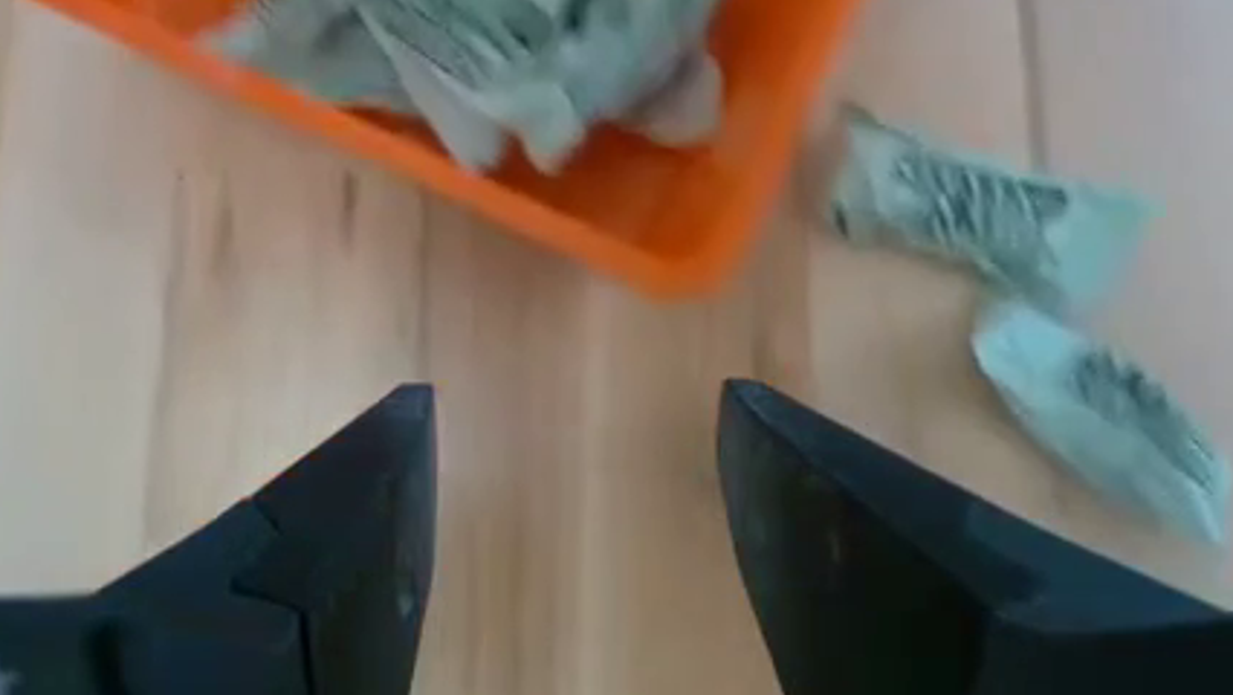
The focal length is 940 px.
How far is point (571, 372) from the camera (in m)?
0.18
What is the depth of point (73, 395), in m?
0.19
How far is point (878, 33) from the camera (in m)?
0.19
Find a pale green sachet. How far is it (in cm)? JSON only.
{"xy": [1089, 401], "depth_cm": 16.4}
